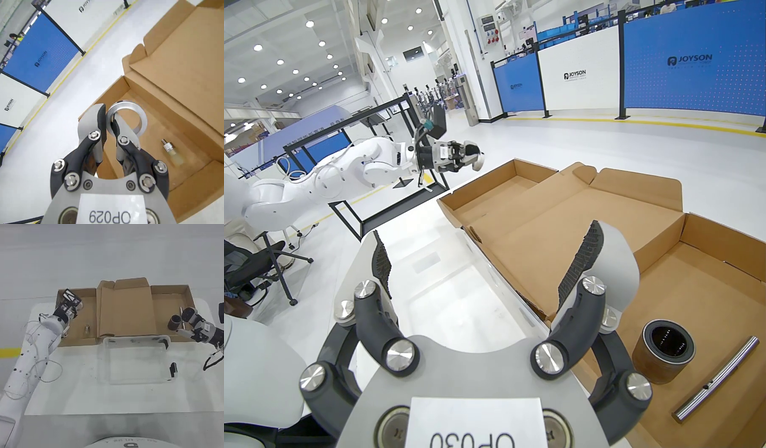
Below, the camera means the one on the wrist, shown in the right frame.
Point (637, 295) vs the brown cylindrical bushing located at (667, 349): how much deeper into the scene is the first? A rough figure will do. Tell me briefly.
Around 100 mm, I think.
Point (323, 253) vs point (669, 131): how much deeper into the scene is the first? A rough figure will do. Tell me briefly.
Around 367 mm, I think.
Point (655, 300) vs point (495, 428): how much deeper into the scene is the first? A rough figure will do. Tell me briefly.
Around 255 mm, I think.
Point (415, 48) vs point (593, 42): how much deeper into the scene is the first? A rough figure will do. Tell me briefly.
Around 2428 mm, I think.
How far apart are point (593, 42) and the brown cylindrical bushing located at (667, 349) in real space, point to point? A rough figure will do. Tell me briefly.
Looks like 3644 mm.
